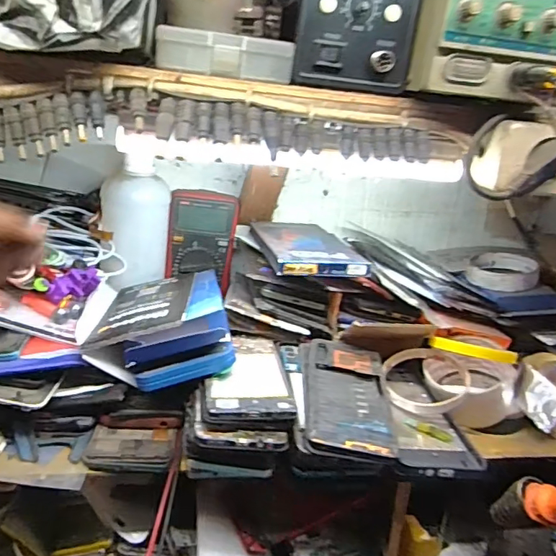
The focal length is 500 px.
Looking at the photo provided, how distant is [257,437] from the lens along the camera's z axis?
0.38 metres

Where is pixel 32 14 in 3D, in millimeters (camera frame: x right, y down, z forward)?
(-162, -174, 321)

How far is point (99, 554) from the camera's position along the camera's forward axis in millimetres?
467

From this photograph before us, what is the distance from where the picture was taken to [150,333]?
16.78 inches

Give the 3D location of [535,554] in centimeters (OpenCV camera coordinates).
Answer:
(26.9, 28.8, 53.2)

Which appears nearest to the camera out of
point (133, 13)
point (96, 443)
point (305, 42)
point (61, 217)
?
point (133, 13)

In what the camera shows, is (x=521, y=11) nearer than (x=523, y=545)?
Yes

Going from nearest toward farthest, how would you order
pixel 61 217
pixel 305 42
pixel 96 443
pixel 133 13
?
1. pixel 133 13
2. pixel 305 42
3. pixel 96 443
4. pixel 61 217

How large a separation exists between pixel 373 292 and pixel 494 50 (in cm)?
25.8

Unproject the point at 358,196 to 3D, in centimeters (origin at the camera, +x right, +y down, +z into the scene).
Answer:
(11.3, -11.5, 70.0)

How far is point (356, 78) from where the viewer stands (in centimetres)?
40.5

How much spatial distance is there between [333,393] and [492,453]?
0.557 feet

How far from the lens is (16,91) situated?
0.35 metres

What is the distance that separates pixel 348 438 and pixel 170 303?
0.21 metres

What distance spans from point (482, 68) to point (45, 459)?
0.47 metres

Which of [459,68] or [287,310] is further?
[287,310]

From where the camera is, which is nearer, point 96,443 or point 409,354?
point 96,443

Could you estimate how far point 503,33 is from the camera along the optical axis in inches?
14.28

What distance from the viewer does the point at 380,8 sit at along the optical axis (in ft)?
1.27

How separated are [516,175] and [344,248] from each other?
199 mm

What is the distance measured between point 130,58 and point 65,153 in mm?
266

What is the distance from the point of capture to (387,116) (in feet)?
1.33

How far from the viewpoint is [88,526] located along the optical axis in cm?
49.9
